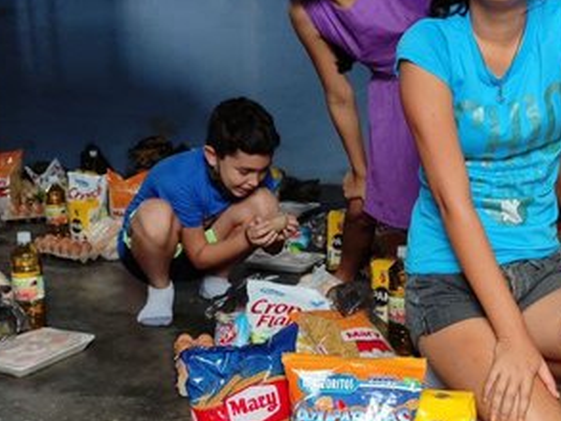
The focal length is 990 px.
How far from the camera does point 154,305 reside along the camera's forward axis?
350 centimetres

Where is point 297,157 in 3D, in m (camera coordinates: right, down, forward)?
(0.10, -0.31, 5.91)

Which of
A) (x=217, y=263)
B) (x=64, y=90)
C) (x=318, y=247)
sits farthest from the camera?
(x=64, y=90)

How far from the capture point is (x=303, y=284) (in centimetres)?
361

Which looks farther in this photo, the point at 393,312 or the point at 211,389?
the point at 393,312

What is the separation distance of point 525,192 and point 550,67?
306 millimetres

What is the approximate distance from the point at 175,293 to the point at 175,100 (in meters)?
2.41

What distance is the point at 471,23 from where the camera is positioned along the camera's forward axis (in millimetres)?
2227

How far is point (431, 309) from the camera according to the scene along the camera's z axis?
7.55ft

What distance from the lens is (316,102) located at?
19.1 ft

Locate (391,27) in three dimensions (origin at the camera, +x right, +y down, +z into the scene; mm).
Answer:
(336, -549, 3006)

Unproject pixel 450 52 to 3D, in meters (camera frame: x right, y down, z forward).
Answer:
(0.38, -0.35, 2.20)

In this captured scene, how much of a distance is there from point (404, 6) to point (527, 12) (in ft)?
2.65

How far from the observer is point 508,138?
2235 millimetres

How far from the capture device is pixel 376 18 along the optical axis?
2994 millimetres

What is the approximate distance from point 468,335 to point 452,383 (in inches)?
4.8

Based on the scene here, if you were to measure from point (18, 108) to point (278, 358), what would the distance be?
187 inches

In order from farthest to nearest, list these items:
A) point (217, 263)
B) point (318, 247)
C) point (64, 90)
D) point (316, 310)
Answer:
point (64, 90)
point (318, 247)
point (217, 263)
point (316, 310)

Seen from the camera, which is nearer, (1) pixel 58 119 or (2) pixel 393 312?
(2) pixel 393 312

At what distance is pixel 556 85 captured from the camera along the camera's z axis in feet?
7.20

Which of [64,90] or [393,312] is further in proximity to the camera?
[64,90]

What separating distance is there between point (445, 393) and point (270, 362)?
385mm

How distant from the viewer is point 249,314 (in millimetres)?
2863
